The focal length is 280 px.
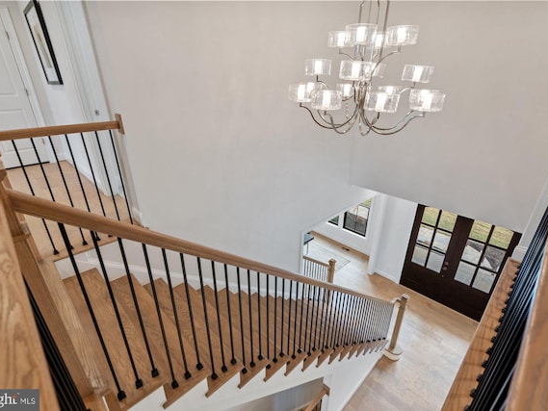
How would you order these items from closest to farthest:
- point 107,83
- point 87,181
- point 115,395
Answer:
point 115,395, point 107,83, point 87,181

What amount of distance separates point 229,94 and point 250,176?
3.01 feet

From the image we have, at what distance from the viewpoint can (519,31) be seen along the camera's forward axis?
2.78 meters

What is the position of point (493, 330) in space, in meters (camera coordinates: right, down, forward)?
(1.20, 0.68, 1.50)

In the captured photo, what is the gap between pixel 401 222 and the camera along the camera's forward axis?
18.6 ft

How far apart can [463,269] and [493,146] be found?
8.91ft

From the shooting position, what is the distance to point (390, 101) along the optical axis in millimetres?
1829

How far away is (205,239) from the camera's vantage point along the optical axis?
3052mm

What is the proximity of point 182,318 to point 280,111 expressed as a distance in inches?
93.7

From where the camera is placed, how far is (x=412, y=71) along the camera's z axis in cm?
177

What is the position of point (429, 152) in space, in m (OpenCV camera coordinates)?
(2.10, -0.72, 3.74)

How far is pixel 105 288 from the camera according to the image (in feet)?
7.37

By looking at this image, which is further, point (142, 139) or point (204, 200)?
point (204, 200)

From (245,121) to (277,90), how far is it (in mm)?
550

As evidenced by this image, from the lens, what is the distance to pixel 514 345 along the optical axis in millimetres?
638

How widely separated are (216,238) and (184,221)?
46cm

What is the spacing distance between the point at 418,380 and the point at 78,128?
5.20m

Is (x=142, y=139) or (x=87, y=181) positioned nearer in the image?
(x=142, y=139)

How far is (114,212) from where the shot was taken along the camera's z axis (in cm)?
280

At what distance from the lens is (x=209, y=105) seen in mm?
2610

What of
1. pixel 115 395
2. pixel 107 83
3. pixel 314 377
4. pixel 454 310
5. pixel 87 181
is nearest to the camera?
pixel 115 395

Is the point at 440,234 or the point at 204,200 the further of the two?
the point at 440,234

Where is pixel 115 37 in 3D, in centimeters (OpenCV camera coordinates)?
(-112, -119, 201)
